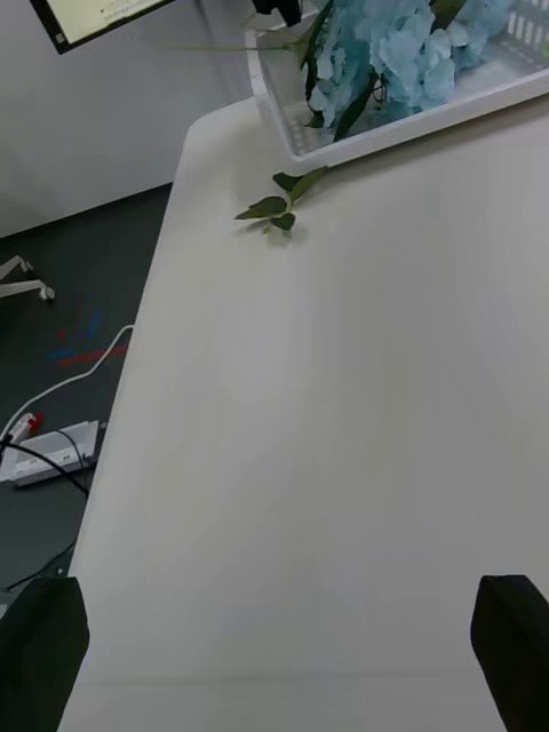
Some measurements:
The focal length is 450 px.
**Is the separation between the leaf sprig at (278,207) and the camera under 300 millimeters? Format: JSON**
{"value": false}

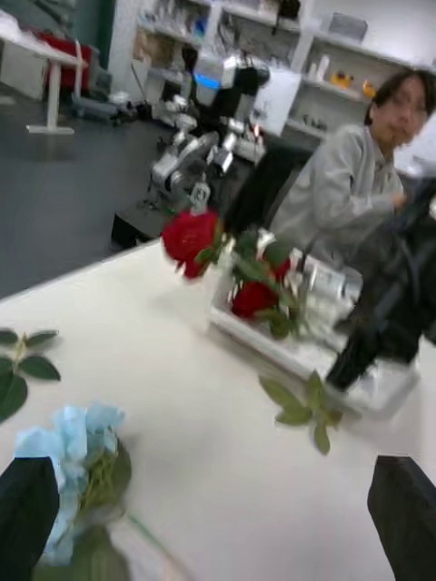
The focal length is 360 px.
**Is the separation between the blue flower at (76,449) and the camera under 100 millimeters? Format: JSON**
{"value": false}

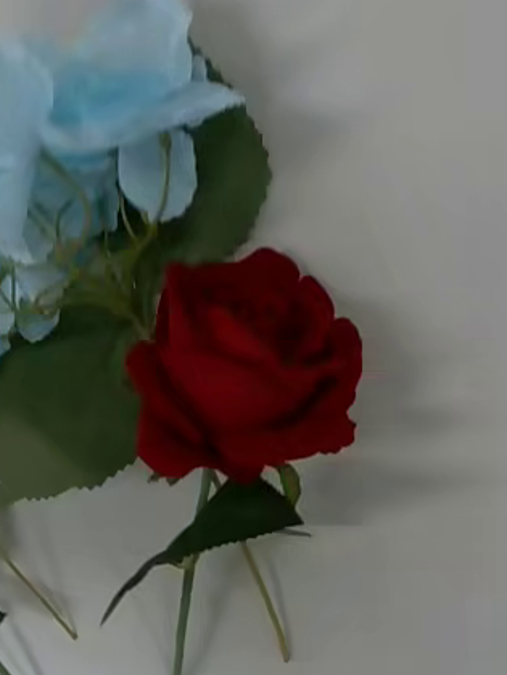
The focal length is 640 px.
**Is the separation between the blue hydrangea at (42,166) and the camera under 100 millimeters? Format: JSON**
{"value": false}

